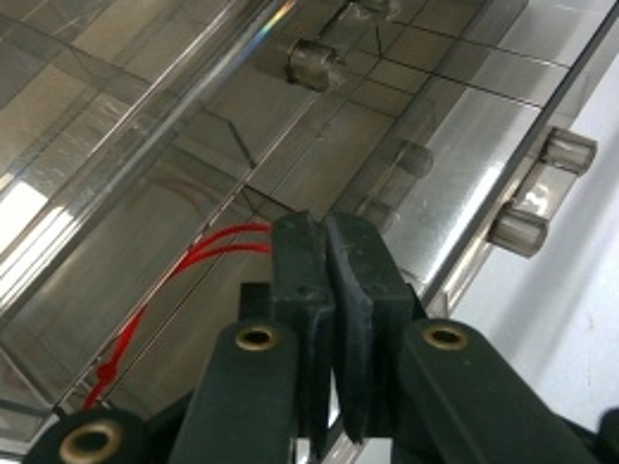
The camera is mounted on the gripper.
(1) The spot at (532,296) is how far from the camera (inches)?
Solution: 6.7 in
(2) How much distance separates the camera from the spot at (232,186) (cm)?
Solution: 12.4 cm
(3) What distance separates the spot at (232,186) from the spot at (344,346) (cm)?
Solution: 5.7 cm
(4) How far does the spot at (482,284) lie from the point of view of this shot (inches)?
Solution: 6.9 in
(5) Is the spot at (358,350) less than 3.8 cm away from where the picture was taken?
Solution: no
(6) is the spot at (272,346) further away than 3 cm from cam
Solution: yes
